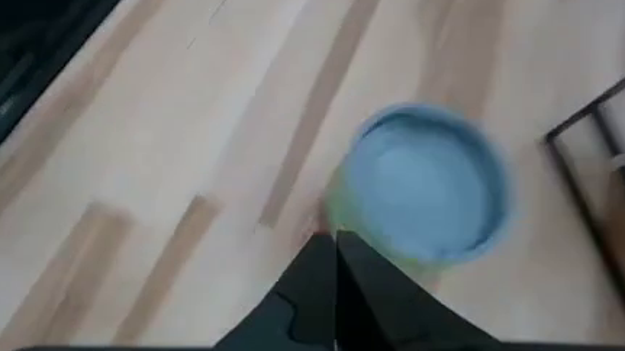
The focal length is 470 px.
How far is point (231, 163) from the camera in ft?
0.829

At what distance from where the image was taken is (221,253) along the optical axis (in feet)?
0.760

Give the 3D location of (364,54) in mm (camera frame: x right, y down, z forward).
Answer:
(33, -78, 305)

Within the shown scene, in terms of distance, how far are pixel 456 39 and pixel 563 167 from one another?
10.9cm

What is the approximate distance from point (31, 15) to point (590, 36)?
0.383 metres

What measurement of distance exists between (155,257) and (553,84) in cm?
28.3

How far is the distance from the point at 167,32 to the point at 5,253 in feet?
0.494

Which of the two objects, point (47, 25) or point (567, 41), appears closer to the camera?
point (47, 25)

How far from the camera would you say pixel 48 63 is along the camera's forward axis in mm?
250

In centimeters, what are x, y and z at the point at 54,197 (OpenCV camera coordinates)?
(-12.7, 1.1, 22.3)

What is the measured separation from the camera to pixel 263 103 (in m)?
0.273

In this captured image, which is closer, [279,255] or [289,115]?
[279,255]

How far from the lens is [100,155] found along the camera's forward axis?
9.34 inches

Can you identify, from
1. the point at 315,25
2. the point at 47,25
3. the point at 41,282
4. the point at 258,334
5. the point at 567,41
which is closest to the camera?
the point at 258,334

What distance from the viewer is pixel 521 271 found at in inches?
10.47

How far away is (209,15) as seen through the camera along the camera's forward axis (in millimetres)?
290

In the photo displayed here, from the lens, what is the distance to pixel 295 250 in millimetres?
241

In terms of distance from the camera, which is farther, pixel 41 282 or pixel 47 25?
pixel 47 25

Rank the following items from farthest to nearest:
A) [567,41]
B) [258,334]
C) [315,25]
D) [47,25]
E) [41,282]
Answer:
1. [567,41]
2. [315,25]
3. [47,25]
4. [41,282]
5. [258,334]

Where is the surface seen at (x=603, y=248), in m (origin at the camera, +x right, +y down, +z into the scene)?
(0.170, 0.043, 0.284)

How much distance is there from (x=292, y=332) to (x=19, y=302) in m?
0.193

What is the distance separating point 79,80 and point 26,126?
38mm

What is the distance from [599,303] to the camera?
0.269 meters
